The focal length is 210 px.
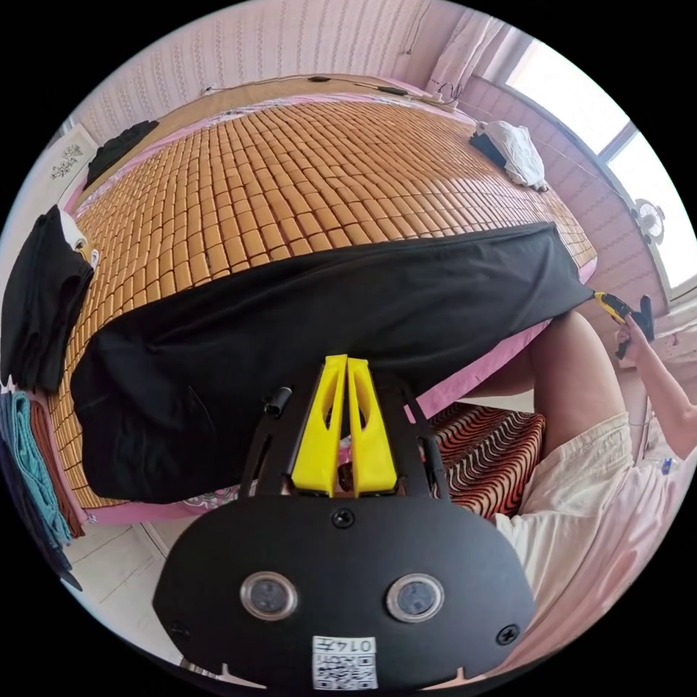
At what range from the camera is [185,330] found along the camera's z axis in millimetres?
169

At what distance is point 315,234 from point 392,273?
11.3cm

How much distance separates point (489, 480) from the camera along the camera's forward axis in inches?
8.10

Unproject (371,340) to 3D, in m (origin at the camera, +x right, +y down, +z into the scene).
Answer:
(0.023, -0.008, 0.200)

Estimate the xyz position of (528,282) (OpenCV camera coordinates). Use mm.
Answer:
(316, -119, 269)

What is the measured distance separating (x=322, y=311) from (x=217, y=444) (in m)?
0.16

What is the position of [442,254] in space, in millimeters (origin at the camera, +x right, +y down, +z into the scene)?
(120, -123, 236)

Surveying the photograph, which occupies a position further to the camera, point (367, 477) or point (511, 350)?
point (511, 350)

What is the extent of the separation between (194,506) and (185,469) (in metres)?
0.08

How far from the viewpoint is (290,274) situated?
0.640 ft

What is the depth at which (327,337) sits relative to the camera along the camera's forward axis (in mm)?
193

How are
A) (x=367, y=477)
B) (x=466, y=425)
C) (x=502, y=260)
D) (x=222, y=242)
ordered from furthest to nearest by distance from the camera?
(x=466, y=425), (x=502, y=260), (x=222, y=242), (x=367, y=477)

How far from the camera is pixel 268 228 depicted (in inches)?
9.13

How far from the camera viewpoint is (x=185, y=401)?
0.521 feet

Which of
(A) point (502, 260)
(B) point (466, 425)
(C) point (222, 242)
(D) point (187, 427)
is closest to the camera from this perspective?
(D) point (187, 427)

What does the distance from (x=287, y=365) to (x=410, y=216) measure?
0.28 meters

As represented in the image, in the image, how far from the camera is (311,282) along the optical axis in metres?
0.20

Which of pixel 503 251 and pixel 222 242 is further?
pixel 503 251

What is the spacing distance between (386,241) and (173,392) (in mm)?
307

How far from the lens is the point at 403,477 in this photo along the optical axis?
59 millimetres

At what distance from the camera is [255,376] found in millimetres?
175

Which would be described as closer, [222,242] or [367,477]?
[367,477]

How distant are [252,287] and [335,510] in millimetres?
196
